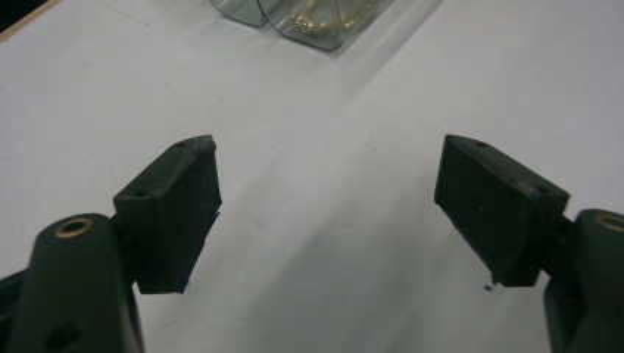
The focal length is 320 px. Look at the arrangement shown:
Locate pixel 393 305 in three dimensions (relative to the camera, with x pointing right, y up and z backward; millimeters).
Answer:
(27, -42, -104)

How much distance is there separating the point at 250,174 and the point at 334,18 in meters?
0.093

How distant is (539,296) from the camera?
9.6 centimetres

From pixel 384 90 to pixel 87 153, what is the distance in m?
0.172

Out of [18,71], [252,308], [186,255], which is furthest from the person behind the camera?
[18,71]

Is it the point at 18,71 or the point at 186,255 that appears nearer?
the point at 186,255

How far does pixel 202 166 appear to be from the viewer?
0.311 ft

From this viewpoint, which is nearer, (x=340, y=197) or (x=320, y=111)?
(x=340, y=197)

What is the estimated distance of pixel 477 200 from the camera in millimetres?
84

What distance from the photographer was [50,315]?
50 millimetres

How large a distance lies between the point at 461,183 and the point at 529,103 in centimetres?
7.0

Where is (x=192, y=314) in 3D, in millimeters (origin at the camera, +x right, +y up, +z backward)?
(-45, -52, -120)

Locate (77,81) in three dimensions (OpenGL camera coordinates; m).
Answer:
(-0.172, 0.070, -0.233)

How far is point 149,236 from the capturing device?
0.073 m

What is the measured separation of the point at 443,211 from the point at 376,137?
0.045 meters

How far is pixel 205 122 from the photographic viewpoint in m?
0.173

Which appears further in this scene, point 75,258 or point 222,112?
point 222,112

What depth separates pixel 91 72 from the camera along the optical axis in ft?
0.765

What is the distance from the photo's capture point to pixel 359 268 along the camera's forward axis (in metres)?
0.113

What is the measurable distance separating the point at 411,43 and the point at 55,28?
1.059 feet

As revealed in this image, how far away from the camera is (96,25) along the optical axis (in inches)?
10.79

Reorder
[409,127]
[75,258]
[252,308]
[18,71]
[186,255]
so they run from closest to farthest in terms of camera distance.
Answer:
1. [75,258]
2. [186,255]
3. [252,308]
4. [409,127]
5. [18,71]

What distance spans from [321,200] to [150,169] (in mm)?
68
